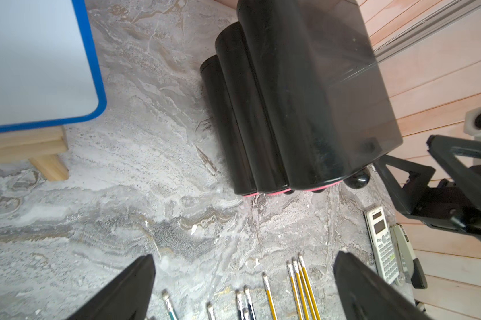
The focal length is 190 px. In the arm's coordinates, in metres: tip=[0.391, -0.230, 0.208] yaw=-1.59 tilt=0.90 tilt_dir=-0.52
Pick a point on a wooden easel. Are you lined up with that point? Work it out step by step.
Wooden easel: pixel (36, 145)
Spot straight below the gripper: (168, 230)
Offset right in the image: about -0.115 m
Offset up in the image: about 0.065 m
Image right, in the arm's axes = (cos(yaw), sin(yaw)) = (cos(-1.59), sin(-1.59)) = (-0.019, -1.000)
Image up, in the arm's axes = (-sin(yaw), cos(yaw)) = (1.000, -0.019)
Move = offset right * image right + offset up * image up = -0.115 * (-0.019, -1.000) + 0.065 * (1.000, -0.019) = (0.067, 0.114) m
New position = tip + move = (0.391, -0.230) + (0.067, 0.114) = (0.458, -0.116) m
Distance to move = sqrt(0.067^2 + 0.114^2) = 0.132 m
Lined up (within 0.02 m)? 0.132 >= 0.02, so no
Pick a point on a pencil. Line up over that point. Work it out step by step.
Pencil: pixel (265, 278)
Spot straight below the gripper: (168, 230)
Offset right in the image: about 0.155 m
Offset up in the image: about -0.075 m
Image right, in the arm's axes = (cos(yaw), sin(yaw)) = (cos(-1.59), sin(-1.59)) = (-0.019, -1.000)
Image up, in the arm's axes = (-sin(yaw), cos(yaw)) = (1.000, -0.019)
Move = offset right * image right + offset up * image up = 0.155 * (-0.019, -1.000) + (-0.075) * (1.000, -0.019) = (-0.078, -0.154) m
New position = tip + move = (0.391, -0.230) + (-0.078, -0.154) = (0.313, -0.384) m
Distance to move = sqrt((-0.078)^2 + (-0.154)^2) = 0.173 m
Already lined up (within 0.02 m)? 0.173 >= 0.02, so no
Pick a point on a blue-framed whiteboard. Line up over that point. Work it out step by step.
Blue-framed whiteboard: pixel (38, 79)
Spot straight below the gripper: (168, 230)
Offset right in the image: about -0.112 m
Offset up in the image: about 0.097 m
Image right, in the arm's axes = (cos(yaw), sin(yaw)) = (cos(-1.59), sin(-1.59)) = (-0.019, -1.000)
Image up, in the arm's axes = (-sin(yaw), cos(yaw)) = (1.000, -0.019)
Move = offset right * image right + offset up * image up = -0.112 * (-0.019, -1.000) + 0.097 * (1.000, -0.019) = (0.099, 0.110) m
New position = tip + move = (0.391, -0.230) + (0.099, 0.110) = (0.490, -0.120) m
Distance to move = sqrt(0.099^2 + 0.110^2) = 0.148 m
Already lined up (within 0.02 m)? 0.148 >= 0.02, so no
